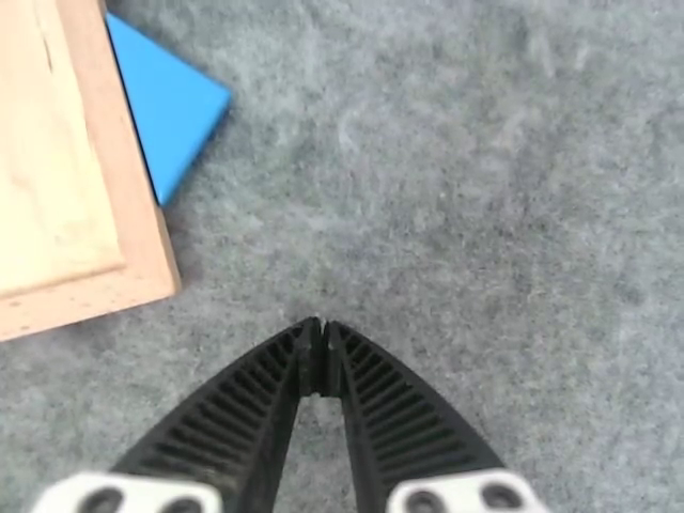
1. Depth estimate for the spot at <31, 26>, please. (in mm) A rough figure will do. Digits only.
123
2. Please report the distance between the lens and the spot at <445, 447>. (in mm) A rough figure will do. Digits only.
87
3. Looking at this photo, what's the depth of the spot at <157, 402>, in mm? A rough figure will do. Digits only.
129
